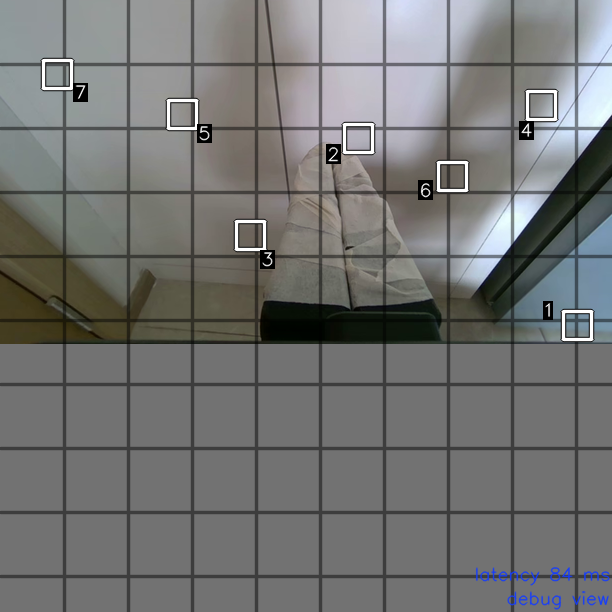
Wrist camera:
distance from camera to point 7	496 millimeters.
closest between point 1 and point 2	Point 2.
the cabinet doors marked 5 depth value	545 millimeters.
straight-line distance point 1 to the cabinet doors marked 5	1147 millimeters.
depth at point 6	634 millimeters.
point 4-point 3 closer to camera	Point 4.
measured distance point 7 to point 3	500 millimeters.
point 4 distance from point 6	185 millimeters.
